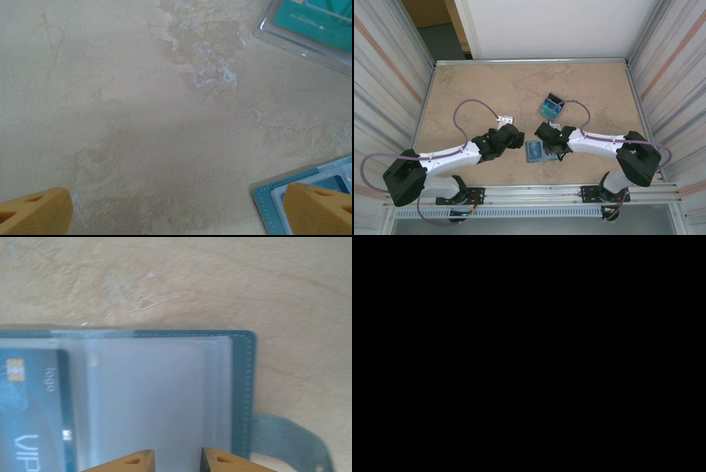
Current distance from fingertips to the blue VIP card located at (27, 412)? 82 mm
